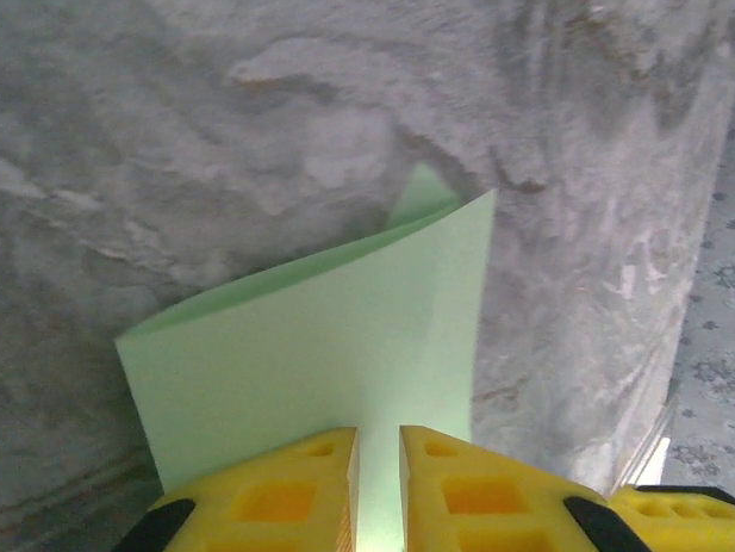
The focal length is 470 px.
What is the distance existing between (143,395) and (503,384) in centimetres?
13.6

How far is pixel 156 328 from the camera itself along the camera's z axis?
6.7cm

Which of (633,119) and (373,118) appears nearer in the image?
(373,118)

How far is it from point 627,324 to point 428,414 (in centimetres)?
21.6

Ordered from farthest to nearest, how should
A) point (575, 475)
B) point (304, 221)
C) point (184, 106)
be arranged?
point (575, 475) > point (304, 221) > point (184, 106)

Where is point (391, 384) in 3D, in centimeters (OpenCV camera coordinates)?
(0.6, 2.6, 11.4)

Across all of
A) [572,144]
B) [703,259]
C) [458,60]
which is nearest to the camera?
[458,60]

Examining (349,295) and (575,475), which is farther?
(575,475)

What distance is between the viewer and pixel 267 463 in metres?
0.074

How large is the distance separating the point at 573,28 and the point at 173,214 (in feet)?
0.473

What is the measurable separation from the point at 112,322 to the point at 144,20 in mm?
41

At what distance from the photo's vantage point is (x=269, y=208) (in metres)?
0.082

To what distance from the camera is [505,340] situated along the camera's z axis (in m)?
0.164

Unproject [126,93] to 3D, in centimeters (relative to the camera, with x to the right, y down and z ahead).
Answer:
(-3.2, -2.4, 6.2)

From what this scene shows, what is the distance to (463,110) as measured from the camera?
0.384ft

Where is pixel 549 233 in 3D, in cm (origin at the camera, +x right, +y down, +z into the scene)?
(6.7, -1.6, 17.2)

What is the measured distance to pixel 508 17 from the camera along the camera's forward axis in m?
0.122

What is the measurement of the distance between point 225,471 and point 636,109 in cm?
23.0

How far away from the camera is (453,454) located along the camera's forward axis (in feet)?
0.251

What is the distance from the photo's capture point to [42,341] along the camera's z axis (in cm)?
6.1

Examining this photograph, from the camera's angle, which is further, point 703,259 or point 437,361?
point 703,259

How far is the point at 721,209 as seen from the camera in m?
0.490

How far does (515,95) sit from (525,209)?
37 millimetres
